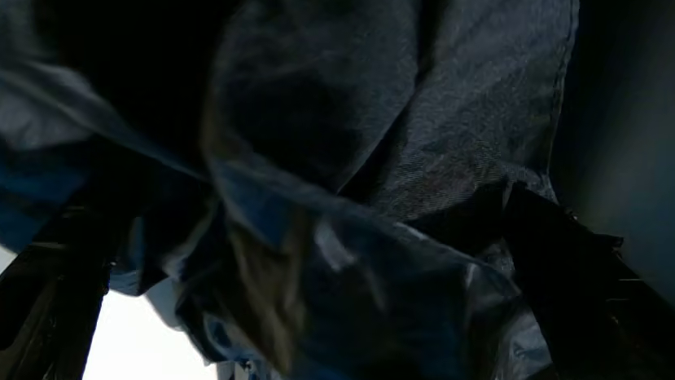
Could you figure out which of the point at [444, 108] and the point at [625, 156] is farther away?
Answer:
It would be the point at [625, 156].
Distance from camera: which is greater, the point at [628, 167] or the point at [61, 165]?
Answer:
The farther one is the point at [628, 167].
I need the depth offset of the point at [645, 198] relative to the point at [18, 132], please.
Answer:
The point at [645, 198] sits 0.277 m further back.
If you stretched a string from the point at [625, 156] straight to the point at [18, 132], how long would it be?
Answer:
They're about 0.387 m apart.
